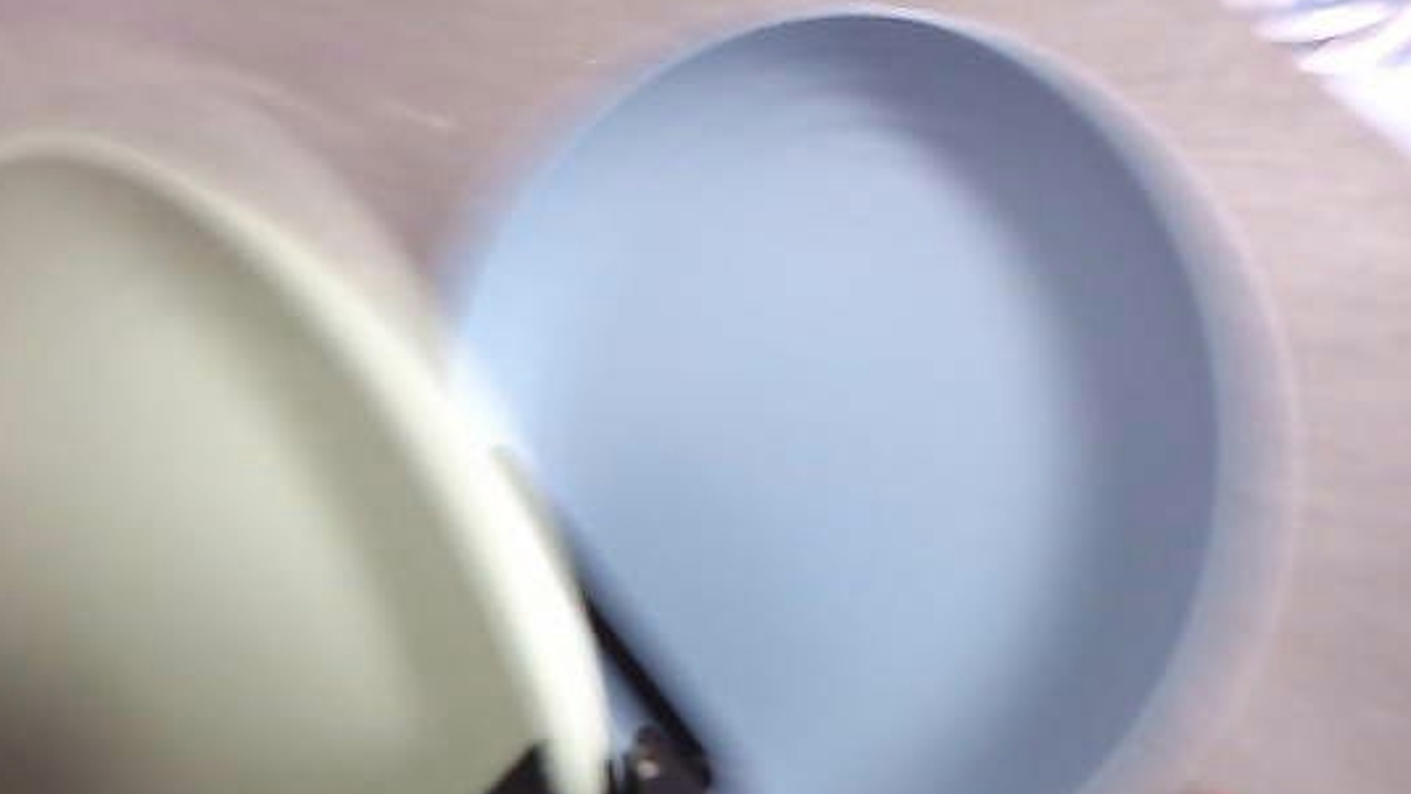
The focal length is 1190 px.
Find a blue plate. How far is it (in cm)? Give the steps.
Position in the image: (892, 423)
Opposite edges: (689, 55), (1121, 768)
Apparent span = √((1121 - 689)² + (768 - 55)²) = 834 px
True span ≈ 17.3 cm
Depth = focal length · true span / apparent span = 1190 · 17.3 / 834 = 24.7 cm
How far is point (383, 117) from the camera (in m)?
0.487
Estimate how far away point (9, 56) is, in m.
0.451
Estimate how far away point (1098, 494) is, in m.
0.240
